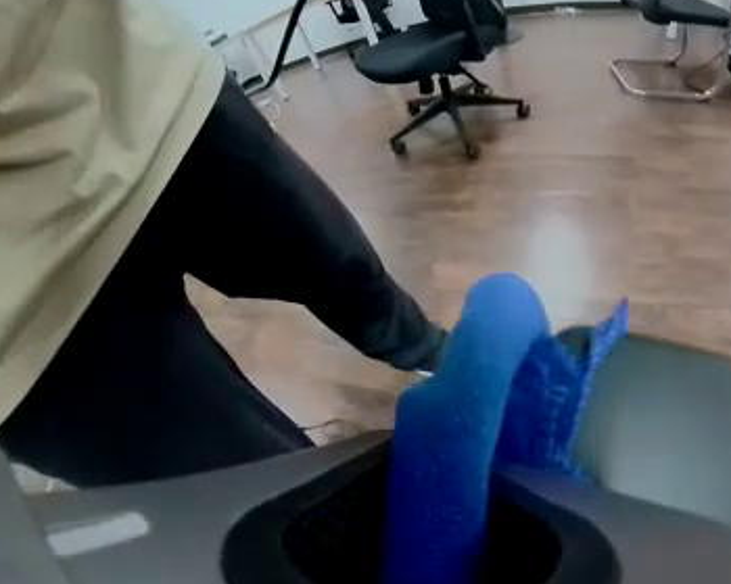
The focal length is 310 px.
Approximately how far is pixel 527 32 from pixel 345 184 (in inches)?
80.54

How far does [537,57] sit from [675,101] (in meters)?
0.940

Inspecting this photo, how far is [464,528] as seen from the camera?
0.235 ft

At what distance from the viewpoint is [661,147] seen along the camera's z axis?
0.803 metres

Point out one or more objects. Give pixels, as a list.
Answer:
- blue cloth (468, 422)

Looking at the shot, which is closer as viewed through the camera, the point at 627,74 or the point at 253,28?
the point at 627,74

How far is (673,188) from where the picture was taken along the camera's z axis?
0.708m

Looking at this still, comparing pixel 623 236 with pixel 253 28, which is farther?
pixel 253 28

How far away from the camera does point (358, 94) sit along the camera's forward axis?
2.049m

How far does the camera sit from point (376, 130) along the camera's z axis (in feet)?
5.317

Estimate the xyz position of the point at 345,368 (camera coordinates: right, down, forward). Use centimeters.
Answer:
(-6.2, 22.5, 93.1)

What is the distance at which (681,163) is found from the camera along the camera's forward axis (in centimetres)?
73.0

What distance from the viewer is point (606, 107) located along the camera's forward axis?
1026 millimetres

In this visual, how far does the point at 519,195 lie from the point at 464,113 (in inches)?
27.72

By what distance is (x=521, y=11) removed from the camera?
2.092 m

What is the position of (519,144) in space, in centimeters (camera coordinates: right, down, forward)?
(61.5, -61.3, 111.2)

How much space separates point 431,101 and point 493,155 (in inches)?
19.20

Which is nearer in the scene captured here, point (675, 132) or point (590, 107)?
point (675, 132)
